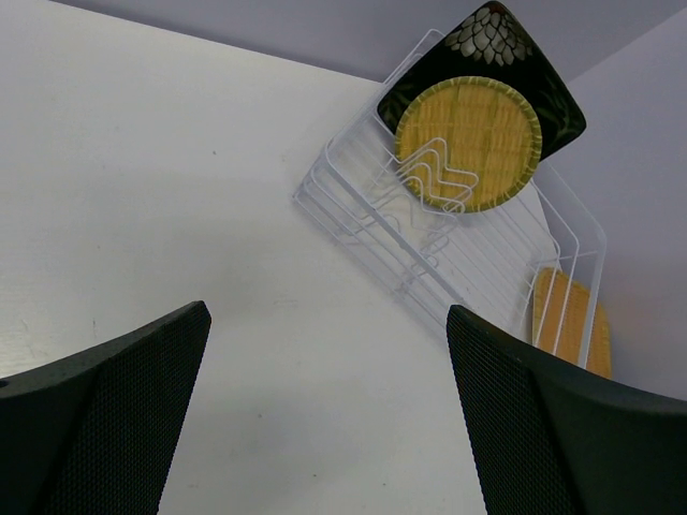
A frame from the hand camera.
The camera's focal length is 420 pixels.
Question: The point at (x=279, y=294) — depth?
(A) 124mm (B) 233mm (C) 435mm
Answer: (C)

Question: Checking: how far is the rack at (x=472, y=258) from my camera right now?
(A) 1111mm (B) 347mm (C) 621mm (D) 1987mm
Answer: (C)

Question: For the point at (x=646, y=201) and the point at (x=386, y=162), whose distance to the camera is larger?
(A) the point at (x=646, y=201) (B) the point at (x=386, y=162)
Answer: (A)

Question: I need to know: is the point at (x=648, y=322) over 300mm from the camera?
(A) No (B) Yes
Answer: (B)

Question: Give me the range from the camera to the point at (x=85, y=461).
(A) 47mm (B) 141mm (C) 81mm
Answer: (C)

Question: Of the two, the point at (x=164, y=196) and the point at (x=363, y=300), which one is farther back?
(A) the point at (x=363, y=300) (B) the point at (x=164, y=196)
Answer: (A)

